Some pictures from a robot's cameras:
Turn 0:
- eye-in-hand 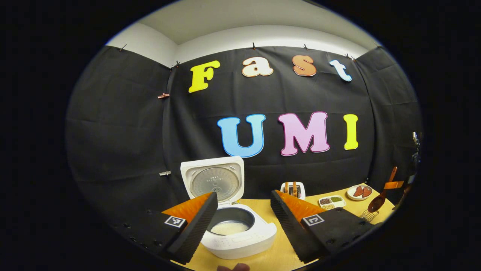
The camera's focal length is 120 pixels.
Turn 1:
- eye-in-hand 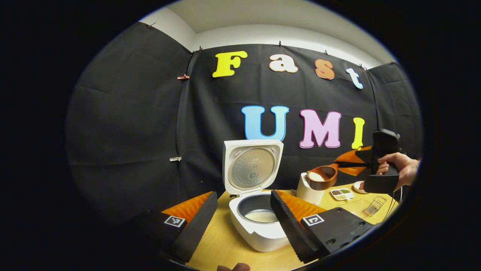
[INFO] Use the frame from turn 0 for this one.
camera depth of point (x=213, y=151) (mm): 831
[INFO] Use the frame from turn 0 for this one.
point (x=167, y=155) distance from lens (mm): 858
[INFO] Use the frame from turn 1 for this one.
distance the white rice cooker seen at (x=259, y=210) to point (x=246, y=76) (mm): 964
